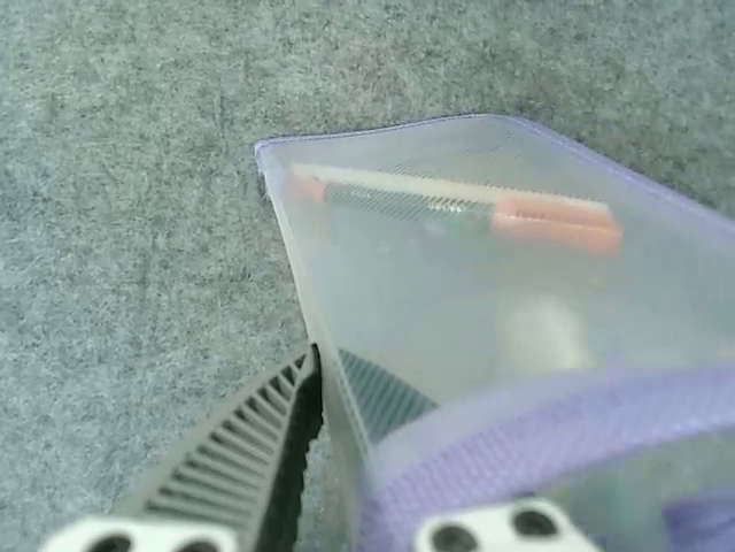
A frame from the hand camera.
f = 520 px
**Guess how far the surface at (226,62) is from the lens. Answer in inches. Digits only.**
9.7

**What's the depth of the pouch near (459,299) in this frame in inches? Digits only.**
8.4

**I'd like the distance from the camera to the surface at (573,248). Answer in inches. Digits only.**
8.9

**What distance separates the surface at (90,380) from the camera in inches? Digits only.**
9.4

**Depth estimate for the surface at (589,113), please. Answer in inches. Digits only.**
10.5

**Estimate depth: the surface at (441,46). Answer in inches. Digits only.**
10.2

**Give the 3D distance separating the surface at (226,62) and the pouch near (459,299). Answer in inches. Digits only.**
6.1

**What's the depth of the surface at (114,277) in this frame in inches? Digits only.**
9.5

